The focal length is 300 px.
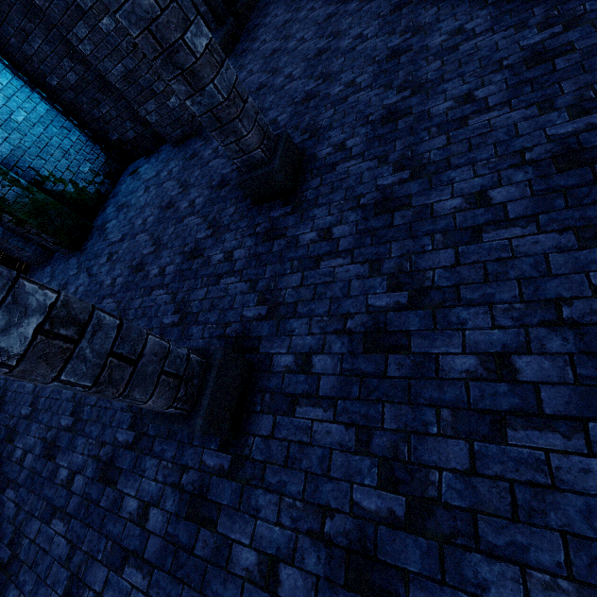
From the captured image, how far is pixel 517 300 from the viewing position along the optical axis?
6.99ft

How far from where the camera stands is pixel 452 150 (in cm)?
307

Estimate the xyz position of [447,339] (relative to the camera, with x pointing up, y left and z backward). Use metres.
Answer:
(-0.31, -1.10, -2.25)

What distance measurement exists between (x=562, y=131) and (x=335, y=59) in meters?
4.36

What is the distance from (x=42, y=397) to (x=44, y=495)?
1833 millimetres

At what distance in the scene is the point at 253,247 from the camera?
13.1ft

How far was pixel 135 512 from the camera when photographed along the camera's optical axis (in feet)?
9.66

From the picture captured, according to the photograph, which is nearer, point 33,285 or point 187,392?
point 33,285

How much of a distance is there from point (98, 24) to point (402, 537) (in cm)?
869

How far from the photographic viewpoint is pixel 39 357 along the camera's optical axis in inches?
65.6

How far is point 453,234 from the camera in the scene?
262 cm

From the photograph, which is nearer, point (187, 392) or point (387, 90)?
point (187, 392)

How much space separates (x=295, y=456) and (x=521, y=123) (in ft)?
11.8

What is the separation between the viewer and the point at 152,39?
2.82m

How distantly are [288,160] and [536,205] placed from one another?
9.16 ft

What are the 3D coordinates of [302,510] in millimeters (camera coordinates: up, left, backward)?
(-1538, -31, -2196)

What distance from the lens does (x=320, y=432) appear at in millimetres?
2398

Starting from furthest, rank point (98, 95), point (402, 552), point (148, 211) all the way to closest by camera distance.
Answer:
point (98, 95) → point (148, 211) → point (402, 552)

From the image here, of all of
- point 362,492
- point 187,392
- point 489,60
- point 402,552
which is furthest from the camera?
point 489,60

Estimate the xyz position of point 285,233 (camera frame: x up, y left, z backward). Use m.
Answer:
(0.81, 0.16, -3.80)

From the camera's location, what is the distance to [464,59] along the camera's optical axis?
364 cm

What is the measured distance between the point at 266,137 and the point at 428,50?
2581mm

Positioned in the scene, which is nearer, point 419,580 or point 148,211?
point 419,580
